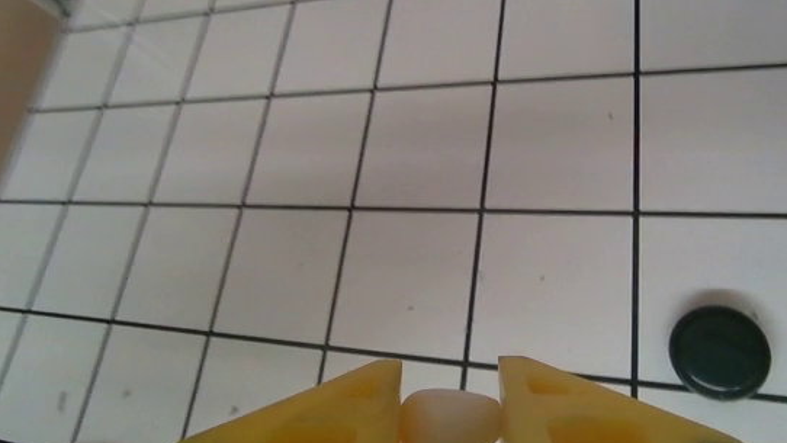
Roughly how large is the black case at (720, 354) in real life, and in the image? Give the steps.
Actual span ≈ 4.8 cm
Opposite edges: (720, 305), (720, 400)
Apparent span = 400 − 305 = 95 px
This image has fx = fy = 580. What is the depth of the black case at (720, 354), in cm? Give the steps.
Depth = focal length × actual span / apparent span = 580 × 4.8 / 95 = 29.3 cm
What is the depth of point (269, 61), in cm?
51.0
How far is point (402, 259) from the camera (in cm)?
39.6
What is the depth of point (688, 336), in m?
0.31
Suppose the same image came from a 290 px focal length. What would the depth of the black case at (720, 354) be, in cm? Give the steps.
Depth = focal length × actual span / apparent span = 290 × 4.8 / 95 = 14.7 cm
